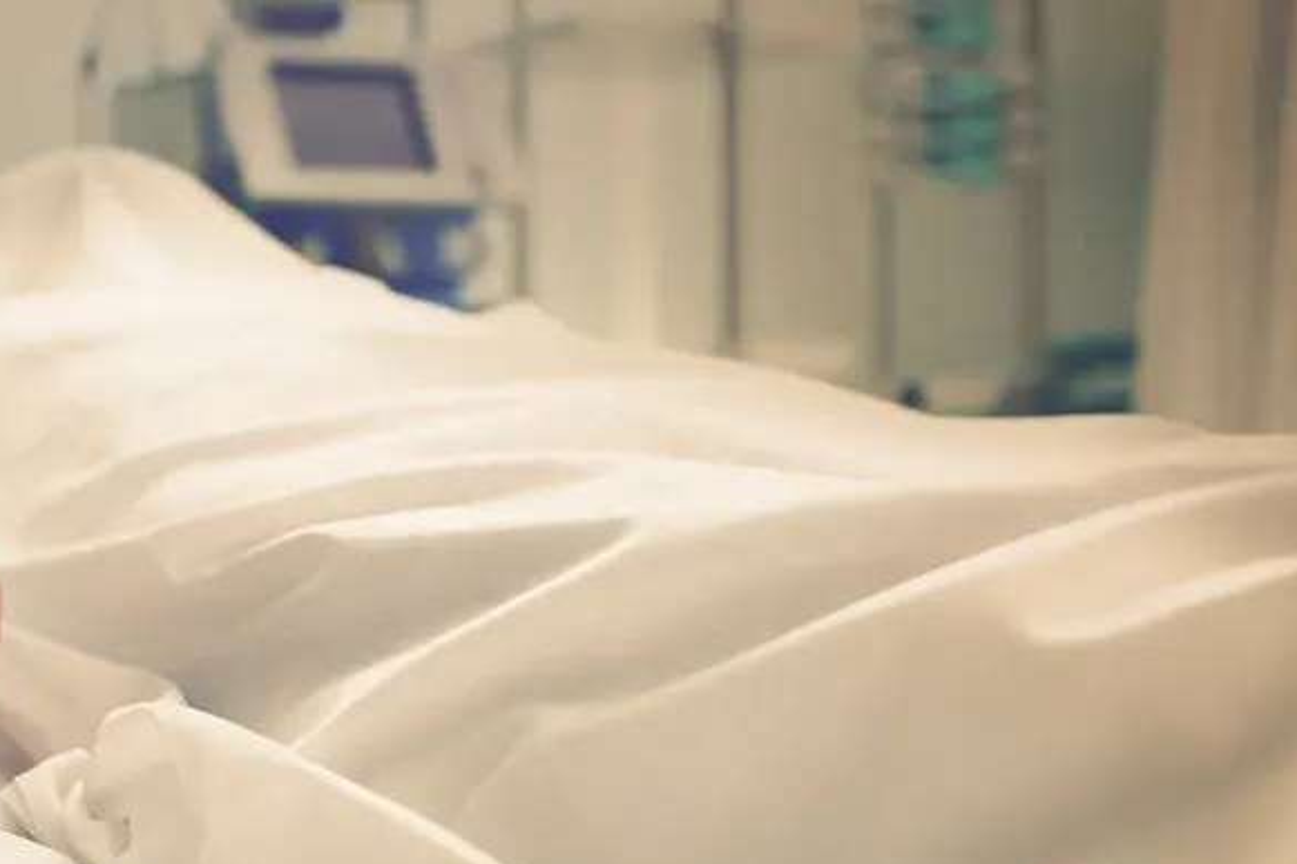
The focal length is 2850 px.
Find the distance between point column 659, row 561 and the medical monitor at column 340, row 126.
about 178.5 centimetres
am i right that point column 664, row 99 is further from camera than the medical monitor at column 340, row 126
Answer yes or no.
yes
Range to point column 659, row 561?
about 120.8 centimetres
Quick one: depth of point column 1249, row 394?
about 323.4 centimetres
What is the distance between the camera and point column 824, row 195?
about 386.9 centimetres
